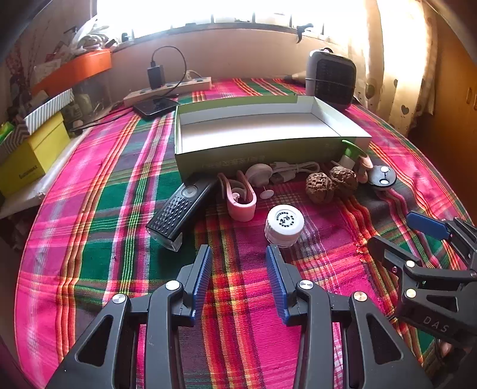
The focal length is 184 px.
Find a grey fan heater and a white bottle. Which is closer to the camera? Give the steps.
Grey fan heater: pixel (333, 79), depth ≈ 29.0 cm
White bottle: pixel (284, 224), depth ≈ 12.3 cm
Depths: 12.3 < 29.0
Answer: white bottle
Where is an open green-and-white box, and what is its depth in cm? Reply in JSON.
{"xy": [263, 150], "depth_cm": 16.7}
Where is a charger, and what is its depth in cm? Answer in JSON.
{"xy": [156, 76], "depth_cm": 38.1}
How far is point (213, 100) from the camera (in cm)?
25.1
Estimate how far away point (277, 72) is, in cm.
54.6
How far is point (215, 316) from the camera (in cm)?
10.0
